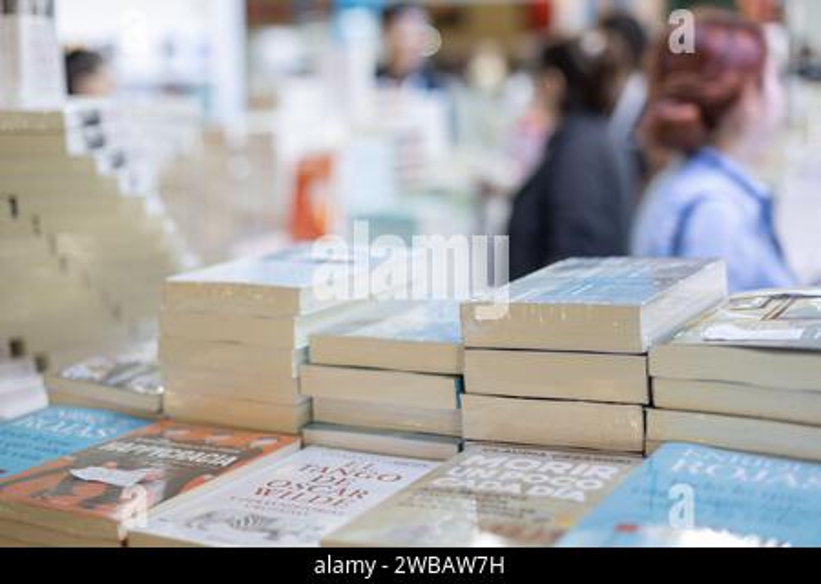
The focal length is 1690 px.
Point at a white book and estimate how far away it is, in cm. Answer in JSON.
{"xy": [283, 502], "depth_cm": 107.9}
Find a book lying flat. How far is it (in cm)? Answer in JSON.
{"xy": [491, 500], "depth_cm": 102.6}
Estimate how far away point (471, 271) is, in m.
1.313
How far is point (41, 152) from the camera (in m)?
1.340
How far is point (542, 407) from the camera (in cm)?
111.3
